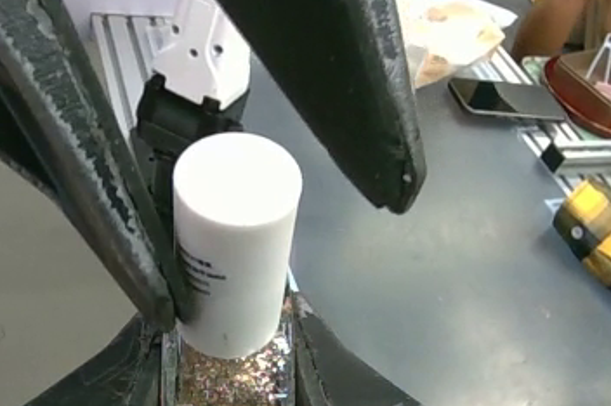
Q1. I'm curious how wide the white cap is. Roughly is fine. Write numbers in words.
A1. fourteen millimetres

